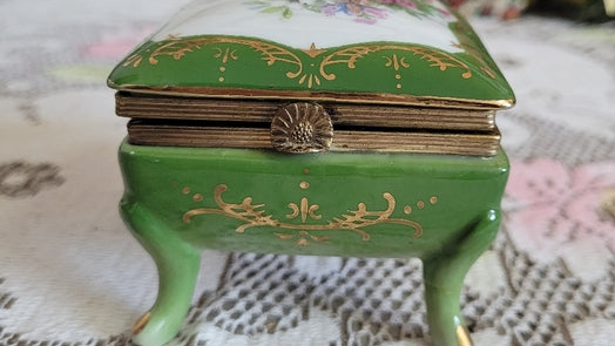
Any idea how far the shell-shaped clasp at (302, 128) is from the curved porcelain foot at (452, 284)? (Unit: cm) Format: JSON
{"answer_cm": 4.8}

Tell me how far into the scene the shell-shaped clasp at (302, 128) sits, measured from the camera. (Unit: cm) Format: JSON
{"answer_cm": 18.9}

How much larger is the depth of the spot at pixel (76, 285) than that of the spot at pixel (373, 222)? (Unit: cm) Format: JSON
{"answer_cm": 3.2}

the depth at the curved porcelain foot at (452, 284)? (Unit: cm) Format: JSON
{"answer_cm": 20.8}

